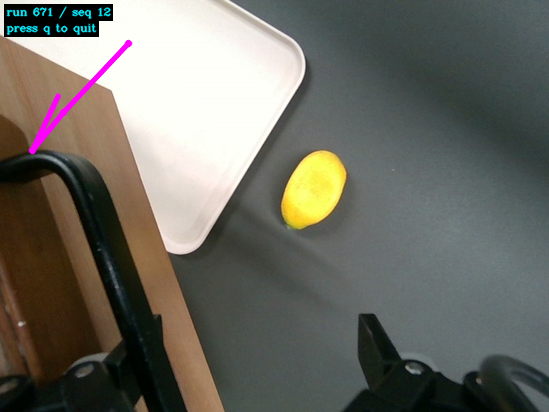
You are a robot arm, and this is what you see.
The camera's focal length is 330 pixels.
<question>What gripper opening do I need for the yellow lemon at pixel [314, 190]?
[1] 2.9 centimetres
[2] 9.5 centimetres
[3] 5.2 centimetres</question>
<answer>3</answer>
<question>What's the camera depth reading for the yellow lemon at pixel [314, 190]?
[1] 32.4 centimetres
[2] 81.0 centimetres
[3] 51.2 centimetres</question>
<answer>1</answer>
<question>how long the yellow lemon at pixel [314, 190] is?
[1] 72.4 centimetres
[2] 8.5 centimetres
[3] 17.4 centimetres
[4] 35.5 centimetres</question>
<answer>2</answer>
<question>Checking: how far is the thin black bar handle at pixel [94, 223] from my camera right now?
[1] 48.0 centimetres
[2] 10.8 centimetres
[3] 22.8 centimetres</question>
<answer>2</answer>
